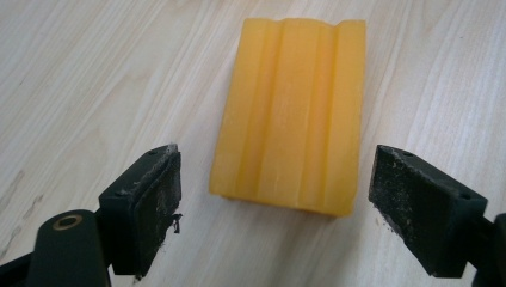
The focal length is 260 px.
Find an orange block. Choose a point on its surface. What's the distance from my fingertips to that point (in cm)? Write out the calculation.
Where the fingertips would meet: pixel (275, 160), depth ≈ 11.4 cm
Orange block: pixel (285, 164), depth ≈ 12.6 cm
Forward = object depth - fingertip depth = 12.6 - 11.4 = 1.2 cm
Right of the fingertips ≈ 0.6 cm
Down from the fingertips ≈ 0.3 cm
Distance = √(forward² + right² + down²) = √(1.2² + 0.6² + 0.3²) = 1.4 cm
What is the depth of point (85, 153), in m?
0.182
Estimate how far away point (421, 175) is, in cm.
7.3
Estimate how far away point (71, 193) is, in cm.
17.4
